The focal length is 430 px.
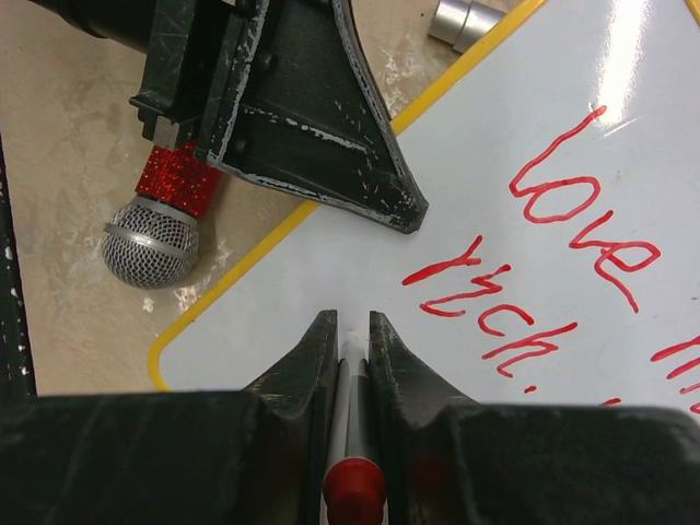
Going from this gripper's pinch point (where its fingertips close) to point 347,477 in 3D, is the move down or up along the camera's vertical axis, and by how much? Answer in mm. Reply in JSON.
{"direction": "down", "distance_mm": 17}

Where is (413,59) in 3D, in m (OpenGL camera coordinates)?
(0.037, 0.142, -0.290)

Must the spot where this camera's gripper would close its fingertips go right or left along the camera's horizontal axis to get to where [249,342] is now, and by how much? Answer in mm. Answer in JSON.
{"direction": "left", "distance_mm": 48}

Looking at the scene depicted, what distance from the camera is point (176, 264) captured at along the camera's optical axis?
0.745ft

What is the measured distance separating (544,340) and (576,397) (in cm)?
3.2

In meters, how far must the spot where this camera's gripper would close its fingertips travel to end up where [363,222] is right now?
0.039

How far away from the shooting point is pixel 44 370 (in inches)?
9.99

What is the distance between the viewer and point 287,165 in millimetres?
147

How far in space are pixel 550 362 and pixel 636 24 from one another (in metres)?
0.125

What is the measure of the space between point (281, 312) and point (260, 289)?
0.013 m

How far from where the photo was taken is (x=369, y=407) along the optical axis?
0.328 ft

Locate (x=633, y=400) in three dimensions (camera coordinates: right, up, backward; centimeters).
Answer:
(11.7, -5.6, -18.1)

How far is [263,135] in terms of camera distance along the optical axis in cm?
14.0

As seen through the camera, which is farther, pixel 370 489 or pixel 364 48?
pixel 364 48

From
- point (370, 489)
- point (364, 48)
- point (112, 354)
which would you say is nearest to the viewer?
point (370, 489)

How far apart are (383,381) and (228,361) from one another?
0.127 metres

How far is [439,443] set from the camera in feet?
0.140

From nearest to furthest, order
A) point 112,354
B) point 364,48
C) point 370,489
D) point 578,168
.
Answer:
1. point 370,489
2. point 578,168
3. point 112,354
4. point 364,48

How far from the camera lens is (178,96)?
0.117m

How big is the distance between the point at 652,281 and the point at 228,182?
23.0 centimetres

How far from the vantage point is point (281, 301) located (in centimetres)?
18.3

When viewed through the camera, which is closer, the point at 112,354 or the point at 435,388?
the point at 435,388

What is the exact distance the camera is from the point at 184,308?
0.266m

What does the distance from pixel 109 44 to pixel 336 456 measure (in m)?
0.294

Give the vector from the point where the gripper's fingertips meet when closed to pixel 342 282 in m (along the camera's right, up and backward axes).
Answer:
(-0.005, 0.012, -0.027)

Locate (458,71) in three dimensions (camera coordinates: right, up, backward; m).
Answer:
(0.033, 0.066, -0.143)

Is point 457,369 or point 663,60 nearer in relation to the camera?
point 663,60
